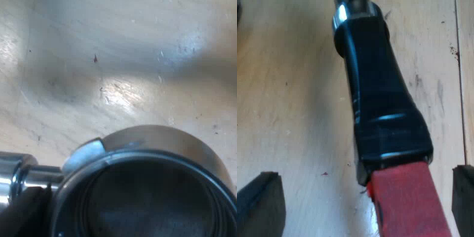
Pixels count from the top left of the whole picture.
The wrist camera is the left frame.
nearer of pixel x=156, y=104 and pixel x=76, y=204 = pixel x=76, y=204
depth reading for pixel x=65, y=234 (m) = 0.114
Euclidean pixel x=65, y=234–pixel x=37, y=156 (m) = 0.199
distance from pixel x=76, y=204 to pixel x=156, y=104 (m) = 0.156
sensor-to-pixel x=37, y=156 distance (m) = 0.307
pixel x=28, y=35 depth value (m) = 0.282
